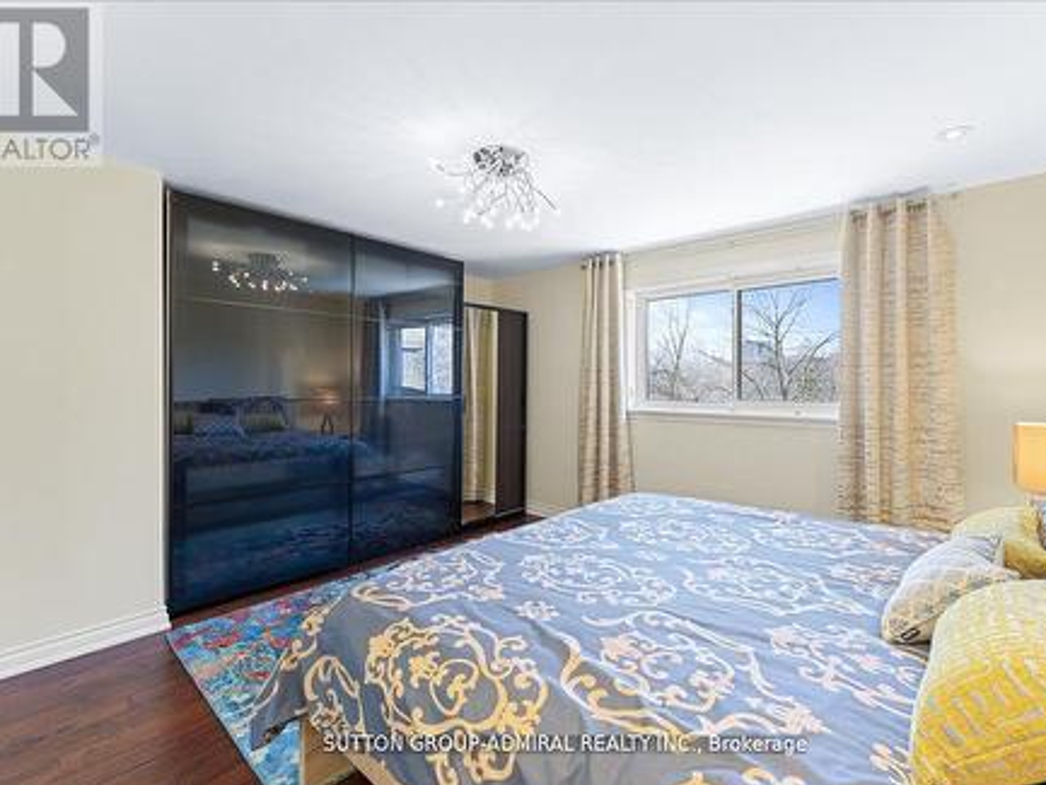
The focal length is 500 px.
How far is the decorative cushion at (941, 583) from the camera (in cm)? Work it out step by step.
Edges: (880, 629), (1002, 543)
Actual size ~ 37.2 cm
Size in the image = sqrt((1002 - 880)**2 + (629 - 543)**2) = 149 px
Distance from the camera = focal length * actual size / size in the image = 500 * 37.2 / 149 = 124.8 cm
